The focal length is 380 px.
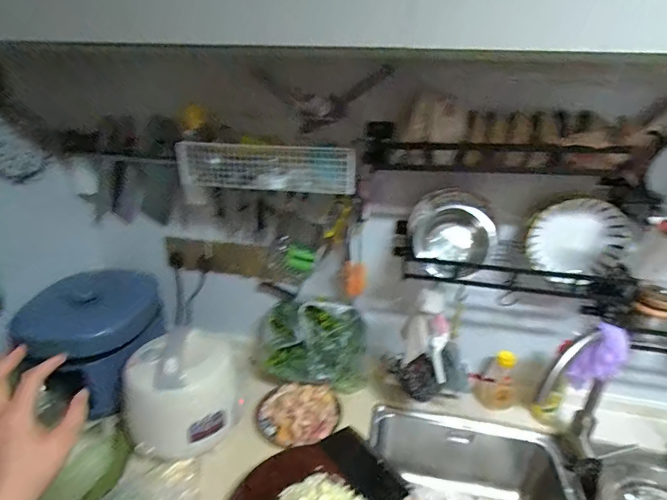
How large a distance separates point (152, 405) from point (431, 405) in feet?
2.089

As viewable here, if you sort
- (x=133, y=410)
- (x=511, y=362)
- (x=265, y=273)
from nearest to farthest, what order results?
(x=133, y=410), (x=511, y=362), (x=265, y=273)

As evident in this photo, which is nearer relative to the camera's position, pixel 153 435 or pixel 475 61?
pixel 475 61

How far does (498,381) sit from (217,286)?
30.10 inches

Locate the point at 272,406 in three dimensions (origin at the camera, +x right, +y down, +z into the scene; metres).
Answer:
(-0.144, 0.370, 0.905)

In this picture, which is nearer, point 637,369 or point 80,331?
point 80,331

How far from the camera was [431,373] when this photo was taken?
2.654 feet

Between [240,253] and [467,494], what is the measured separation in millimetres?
830

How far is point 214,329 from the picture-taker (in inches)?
43.64

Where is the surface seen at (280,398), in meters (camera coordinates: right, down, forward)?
(-0.125, 0.353, 0.909)

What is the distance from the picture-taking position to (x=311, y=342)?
0.929 m

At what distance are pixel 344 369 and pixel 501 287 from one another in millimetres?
409

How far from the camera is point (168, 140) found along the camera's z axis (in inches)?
35.92

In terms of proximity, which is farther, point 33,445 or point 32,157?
point 32,157

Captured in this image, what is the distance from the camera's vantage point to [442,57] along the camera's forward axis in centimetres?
64.8

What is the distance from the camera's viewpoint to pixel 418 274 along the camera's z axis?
0.762 metres

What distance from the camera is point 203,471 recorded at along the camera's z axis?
2.519 ft

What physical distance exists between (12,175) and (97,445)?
63.7cm

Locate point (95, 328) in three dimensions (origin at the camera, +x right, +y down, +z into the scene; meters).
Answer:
(-0.516, 0.170, 0.828)

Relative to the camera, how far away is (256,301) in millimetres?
1080

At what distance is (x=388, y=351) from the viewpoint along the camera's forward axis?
1.025 m

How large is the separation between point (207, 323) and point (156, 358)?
0.348 metres

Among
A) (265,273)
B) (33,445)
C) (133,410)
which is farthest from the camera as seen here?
(265,273)
